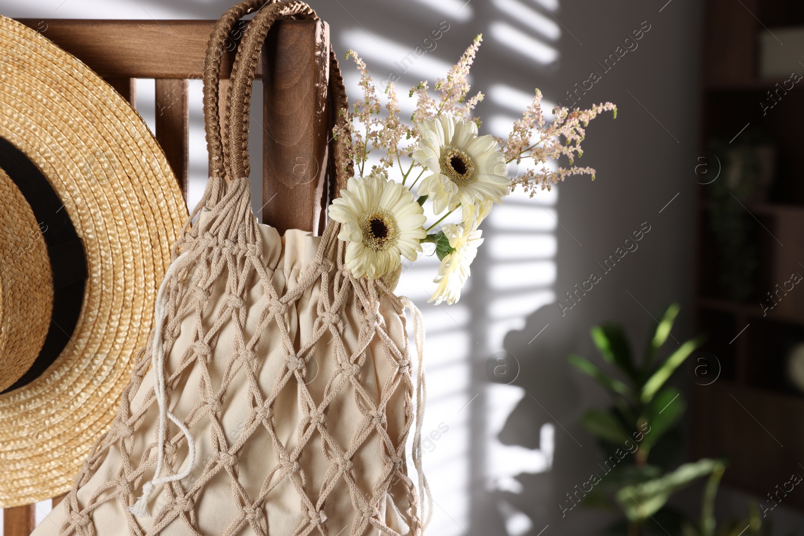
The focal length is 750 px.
The distance between the lens and the white gerbera daisy located at (459,253) is 28.1 inches.
When point (110,348) and the pale yellow flower located at (378,225) are compared by distance to the camera, the closer is the pale yellow flower located at (378,225).
Measured point to point, the drawstring cord located at (163,404) and the vertical chair slat located at (294,123) are 11.3 inches apart.
The photo places the vertical chair slat located at (294,123) at a depth of 28.6 inches.
The direct distance between the pale yellow flower located at (378,225) and the white gerbera daisy located at (459,253) works out to 3.5 inches.
The camera depth at the drawstring cord located at (163,404) is 26.0 inches.
The z-distance from the camera to point (144,431) is 27.2 inches.
The camera depth at point (171,357) is 27.2 inches.
